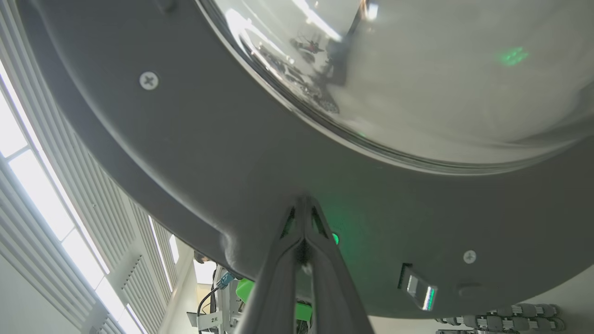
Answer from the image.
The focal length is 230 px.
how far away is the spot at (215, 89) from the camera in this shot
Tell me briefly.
Measured from the camera, the spot at (215, 89) is 11.3 cm away.
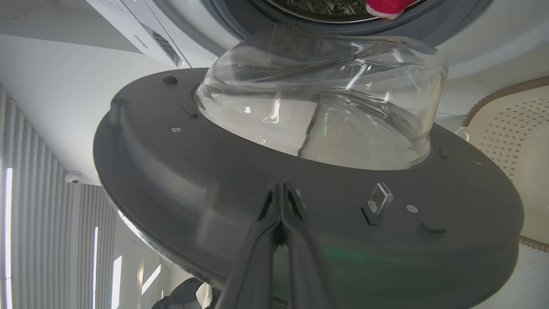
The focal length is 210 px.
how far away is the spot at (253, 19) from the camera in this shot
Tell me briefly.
Measured from the camera, the spot at (253, 19) is 31.8 cm away.
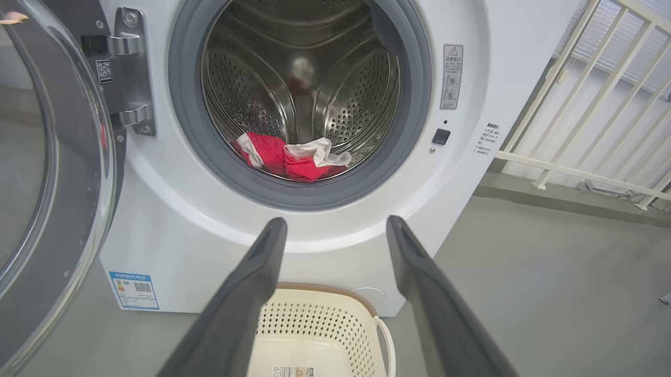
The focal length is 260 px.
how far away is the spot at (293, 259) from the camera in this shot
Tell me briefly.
Measured from the camera, the spot at (293, 259) is 48.9 cm away.
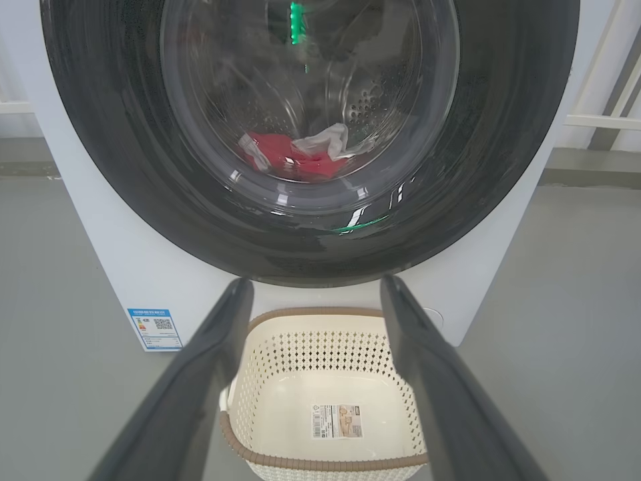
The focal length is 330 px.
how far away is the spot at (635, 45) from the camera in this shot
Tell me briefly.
Measured from the camera, the spot at (635, 45) is 105.1 cm away.
